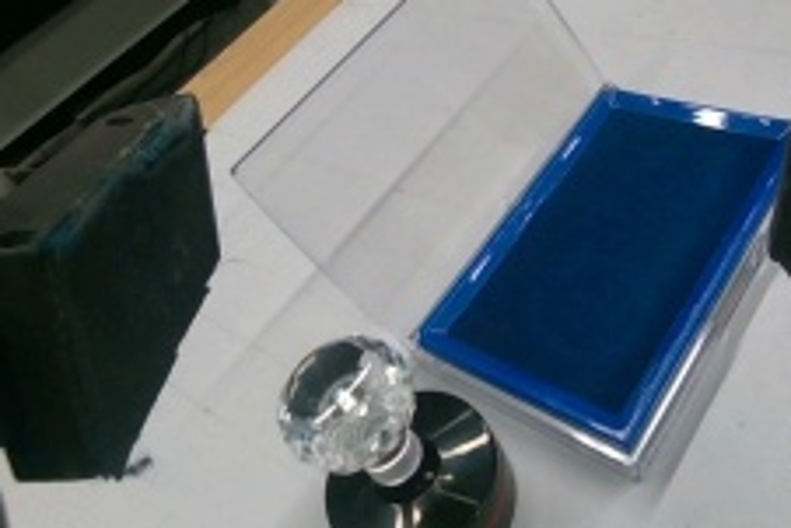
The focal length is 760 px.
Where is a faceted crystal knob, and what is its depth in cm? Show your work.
Pixel: (348, 389)
Edges: (340, 474), (370, 341)
Apparent size = √((370 - 340)² + (474 - 341)²) = 136 px
Physical size ≈ 3.2 cm
Distance from the camera = focal length · physical size / apparent size = 760 · 3.2 / 136 = 17.9 cm
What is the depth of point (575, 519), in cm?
21.2
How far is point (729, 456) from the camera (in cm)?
21.0
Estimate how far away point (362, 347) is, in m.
0.18
